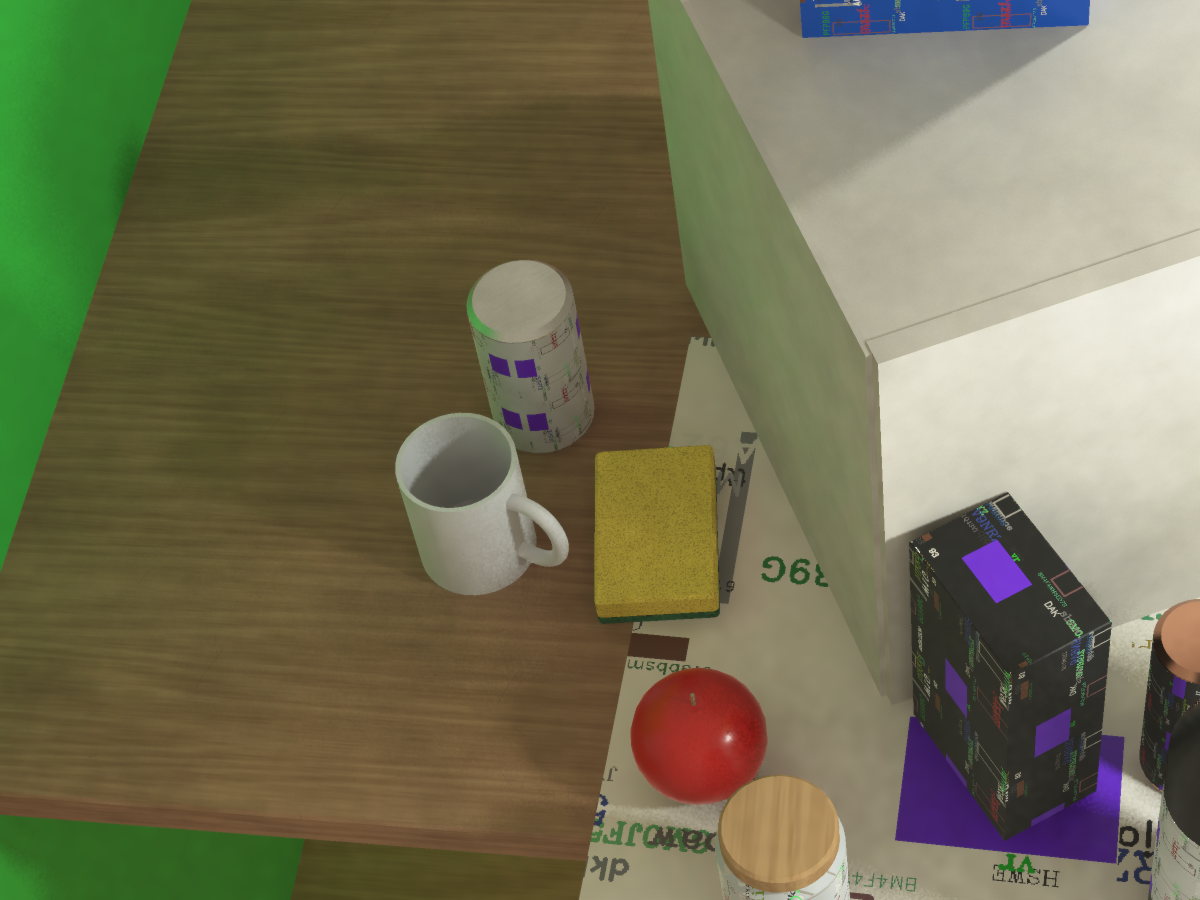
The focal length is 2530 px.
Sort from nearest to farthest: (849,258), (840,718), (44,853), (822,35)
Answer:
(849,258)
(822,35)
(840,718)
(44,853)

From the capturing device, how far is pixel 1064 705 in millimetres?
1340

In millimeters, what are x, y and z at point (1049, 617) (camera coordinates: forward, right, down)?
(1301, 231, 86)

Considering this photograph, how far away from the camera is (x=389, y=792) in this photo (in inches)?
58.79

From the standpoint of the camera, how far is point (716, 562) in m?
1.536

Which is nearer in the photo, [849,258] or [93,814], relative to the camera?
[849,258]

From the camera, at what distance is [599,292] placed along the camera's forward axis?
1703mm

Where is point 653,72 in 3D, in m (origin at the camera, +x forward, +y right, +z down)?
(1.820, 0.038, -0.271)

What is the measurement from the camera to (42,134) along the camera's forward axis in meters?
1.653

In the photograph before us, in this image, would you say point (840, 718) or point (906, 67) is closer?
point (906, 67)

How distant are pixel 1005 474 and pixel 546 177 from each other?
540 mm

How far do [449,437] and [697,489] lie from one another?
0.157 m

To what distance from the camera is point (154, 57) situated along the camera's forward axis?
1849 mm

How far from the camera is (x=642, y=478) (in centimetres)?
157.7

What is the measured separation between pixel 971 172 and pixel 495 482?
42.2 cm

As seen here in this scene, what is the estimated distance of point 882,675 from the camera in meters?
1.474

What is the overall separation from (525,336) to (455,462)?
99 millimetres
